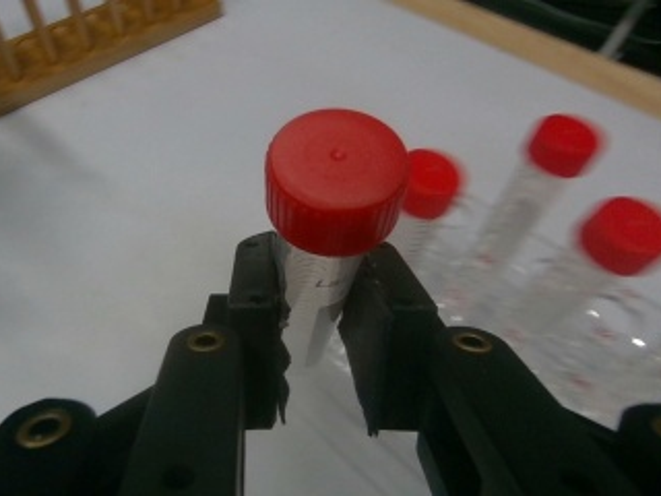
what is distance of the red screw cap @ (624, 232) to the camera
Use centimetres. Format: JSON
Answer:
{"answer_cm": 11.9}
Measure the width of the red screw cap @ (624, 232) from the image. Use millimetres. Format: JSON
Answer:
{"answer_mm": 21}
